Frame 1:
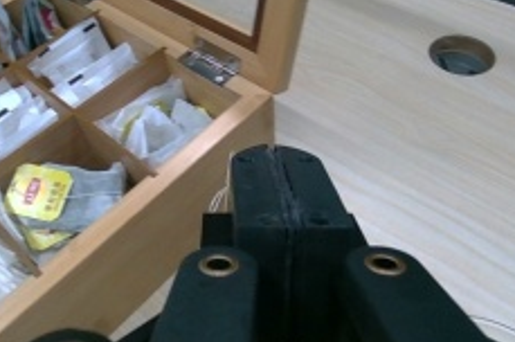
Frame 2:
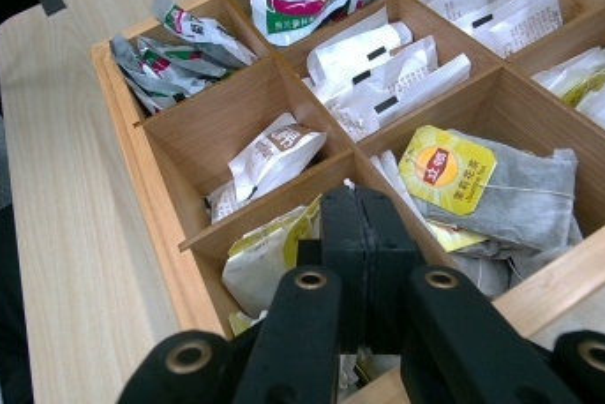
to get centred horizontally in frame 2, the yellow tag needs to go left.
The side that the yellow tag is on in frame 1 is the left.
